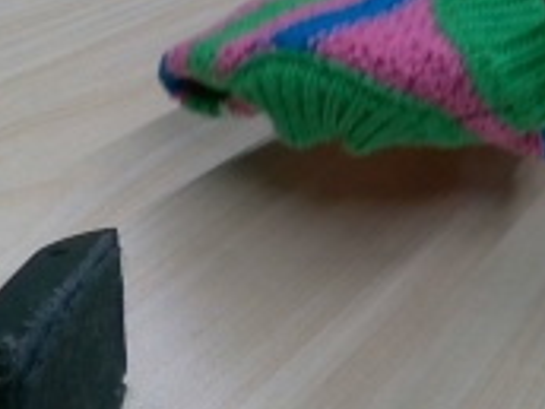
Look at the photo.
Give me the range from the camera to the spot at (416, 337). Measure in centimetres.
~19.3 centimeters
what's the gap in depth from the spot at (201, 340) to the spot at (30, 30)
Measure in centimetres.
~8.7 centimeters
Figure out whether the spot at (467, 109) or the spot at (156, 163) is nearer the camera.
the spot at (467, 109)
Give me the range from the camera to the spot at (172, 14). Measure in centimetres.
~29.0 centimeters
